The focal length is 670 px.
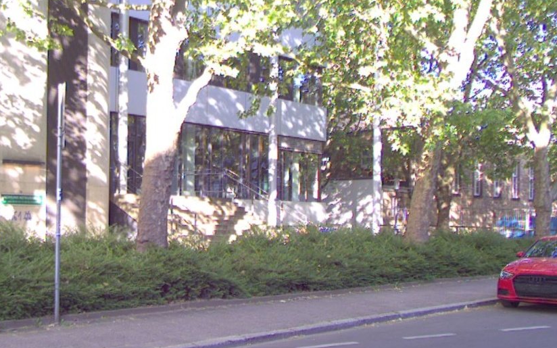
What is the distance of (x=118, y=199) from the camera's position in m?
20.4

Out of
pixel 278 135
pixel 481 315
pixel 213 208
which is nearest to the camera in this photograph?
pixel 481 315

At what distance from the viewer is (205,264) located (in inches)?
454

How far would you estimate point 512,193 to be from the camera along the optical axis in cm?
6012

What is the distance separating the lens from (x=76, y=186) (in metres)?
18.5

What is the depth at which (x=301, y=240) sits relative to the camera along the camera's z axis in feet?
51.5

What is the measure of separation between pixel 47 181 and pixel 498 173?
3959 cm

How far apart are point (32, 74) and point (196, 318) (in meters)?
10.5

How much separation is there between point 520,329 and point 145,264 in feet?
18.7

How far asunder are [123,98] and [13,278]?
42.4ft

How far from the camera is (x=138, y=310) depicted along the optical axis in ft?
32.9

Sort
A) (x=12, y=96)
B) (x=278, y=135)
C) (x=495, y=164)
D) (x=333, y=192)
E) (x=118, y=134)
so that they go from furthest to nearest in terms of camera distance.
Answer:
(x=495, y=164)
(x=333, y=192)
(x=278, y=135)
(x=118, y=134)
(x=12, y=96)

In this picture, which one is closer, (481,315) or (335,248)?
(481,315)

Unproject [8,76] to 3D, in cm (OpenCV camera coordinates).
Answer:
(-709, -251, 1692)

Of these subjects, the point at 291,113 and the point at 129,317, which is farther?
the point at 291,113

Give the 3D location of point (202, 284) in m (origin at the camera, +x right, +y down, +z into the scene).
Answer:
(-1.28, 1.80, 11.29)

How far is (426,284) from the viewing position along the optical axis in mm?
16140

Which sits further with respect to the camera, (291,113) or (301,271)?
(291,113)

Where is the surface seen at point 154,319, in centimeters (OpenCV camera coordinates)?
(-178, 202, 948)

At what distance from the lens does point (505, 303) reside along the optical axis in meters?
14.4

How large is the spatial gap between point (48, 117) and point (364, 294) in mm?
9753

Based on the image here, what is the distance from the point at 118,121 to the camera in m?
21.0

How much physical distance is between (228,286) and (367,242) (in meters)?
5.72
